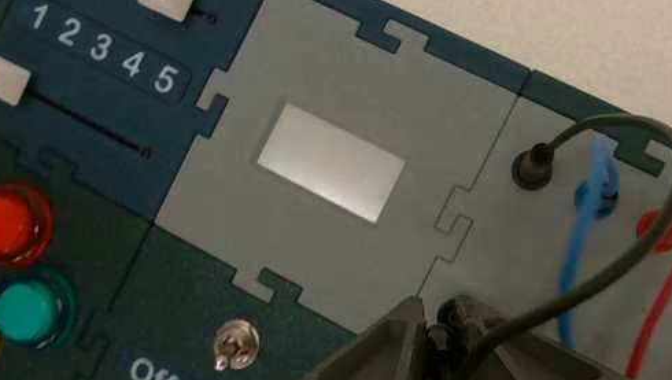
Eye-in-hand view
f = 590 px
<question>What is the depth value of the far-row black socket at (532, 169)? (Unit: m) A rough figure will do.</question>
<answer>0.18 meters</answer>
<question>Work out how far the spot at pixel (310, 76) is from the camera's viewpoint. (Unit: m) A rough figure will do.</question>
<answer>0.21 meters</answer>
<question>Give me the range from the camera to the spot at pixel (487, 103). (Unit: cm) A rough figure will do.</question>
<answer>20 centimeters</answer>
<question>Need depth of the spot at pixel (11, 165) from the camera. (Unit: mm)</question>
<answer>239 millimeters</answer>
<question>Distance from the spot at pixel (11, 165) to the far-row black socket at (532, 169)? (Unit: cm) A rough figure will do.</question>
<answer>19 centimeters</answer>
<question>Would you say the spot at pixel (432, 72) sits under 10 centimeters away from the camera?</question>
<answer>No</answer>
